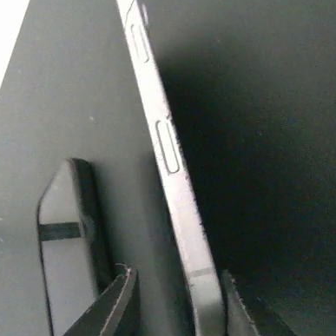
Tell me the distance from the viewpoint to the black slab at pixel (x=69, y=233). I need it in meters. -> About 0.209 m.
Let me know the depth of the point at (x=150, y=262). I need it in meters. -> About 0.163 m.
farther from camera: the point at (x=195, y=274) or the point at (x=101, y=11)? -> The point at (x=101, y=11).
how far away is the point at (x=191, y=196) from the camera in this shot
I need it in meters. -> About 0.087 m.
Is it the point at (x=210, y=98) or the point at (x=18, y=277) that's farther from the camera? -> The point at (x=18, y=277).
